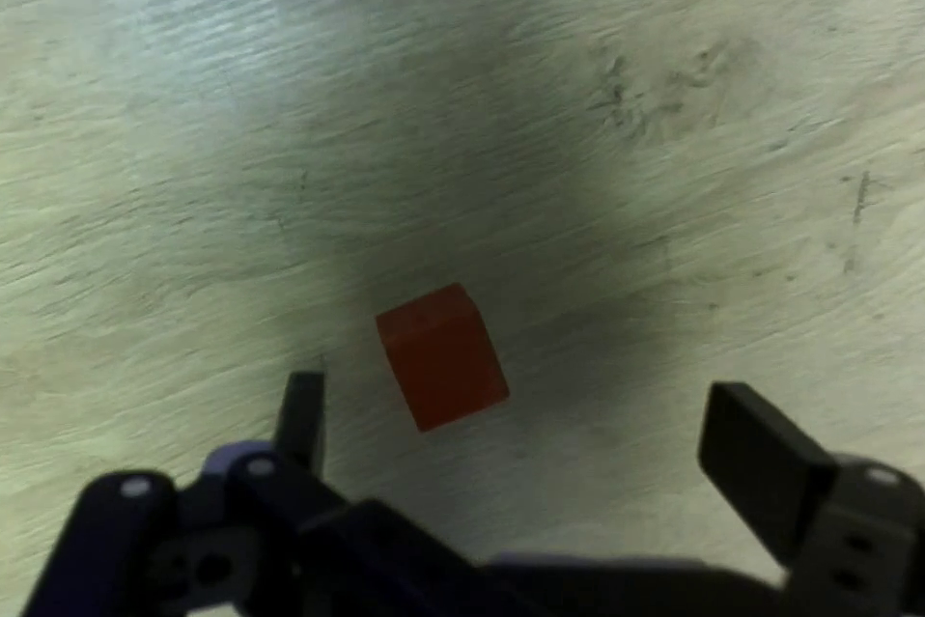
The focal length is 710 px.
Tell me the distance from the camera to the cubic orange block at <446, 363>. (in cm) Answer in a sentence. The cubic orange block at <446, 363> sits 27.3cm from the camera.
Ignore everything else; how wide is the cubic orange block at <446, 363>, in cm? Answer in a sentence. Measured across, the cubic orange block at <446, 363> comes to 3.9cm.
